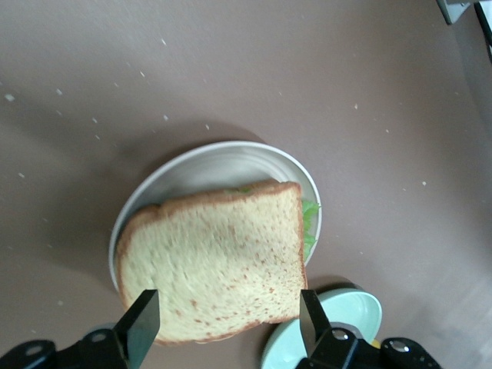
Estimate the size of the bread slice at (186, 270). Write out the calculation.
True size: about 15.1 cm
Edge pixels: (118, 283), (302, 249)
Apparent size = sqrt((302 - 118)^2 + (283 - 249)^2) = 187 px
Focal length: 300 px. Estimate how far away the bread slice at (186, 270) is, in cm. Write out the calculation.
Distance from the camera = focal length * true size / apparent size = 300 * 15.1 / 187 = 24.2 cm
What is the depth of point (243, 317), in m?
0.26
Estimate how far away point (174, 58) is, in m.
0.21
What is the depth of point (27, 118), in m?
0.20
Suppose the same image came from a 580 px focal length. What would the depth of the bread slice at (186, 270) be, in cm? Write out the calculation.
Distance from the camera = focal length * true size / apparent size = 580 * 15.1 / 187 = 46.8 cm
